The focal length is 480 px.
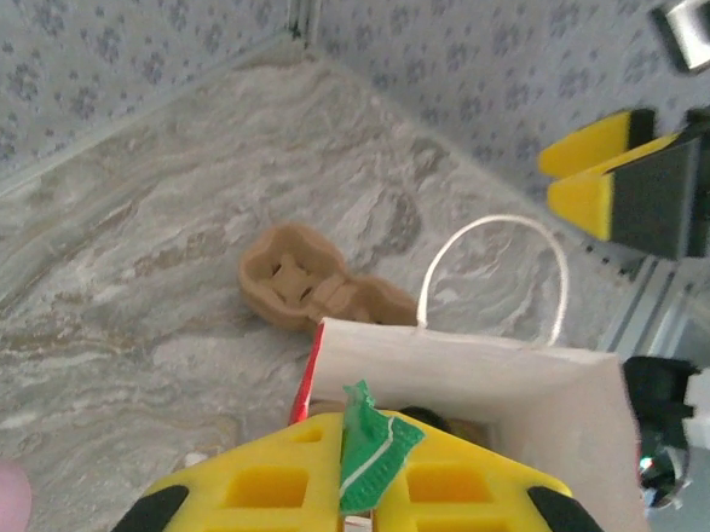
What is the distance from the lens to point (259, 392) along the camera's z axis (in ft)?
1.742

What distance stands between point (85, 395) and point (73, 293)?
0.124 m

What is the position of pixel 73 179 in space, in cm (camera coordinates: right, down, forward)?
(-37.3, -11.4, 61.8)

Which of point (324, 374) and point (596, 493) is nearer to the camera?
point (596, 493)

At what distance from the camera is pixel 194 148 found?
68.2cm

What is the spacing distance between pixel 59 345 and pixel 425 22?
685 millimetres

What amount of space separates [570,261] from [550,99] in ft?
0.795

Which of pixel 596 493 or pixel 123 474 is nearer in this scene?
pixel 596 493

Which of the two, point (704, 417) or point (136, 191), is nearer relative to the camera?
point (704, 417)

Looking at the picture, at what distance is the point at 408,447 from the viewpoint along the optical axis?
0.073 m

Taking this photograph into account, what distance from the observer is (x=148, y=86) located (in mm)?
713

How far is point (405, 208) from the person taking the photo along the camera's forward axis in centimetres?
70.1

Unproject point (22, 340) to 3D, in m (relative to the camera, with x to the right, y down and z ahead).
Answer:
(-0.362, 0.081, 0.508)

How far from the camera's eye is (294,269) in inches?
22.31

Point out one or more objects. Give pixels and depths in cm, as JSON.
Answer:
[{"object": "open bag", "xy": [478, 368], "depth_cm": 36.6}, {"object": "straw", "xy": [379, 455], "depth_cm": 7.1}]

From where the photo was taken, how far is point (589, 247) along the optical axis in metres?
0.755

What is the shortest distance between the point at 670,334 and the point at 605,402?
1.480 feet

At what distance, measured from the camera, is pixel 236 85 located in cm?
76.3
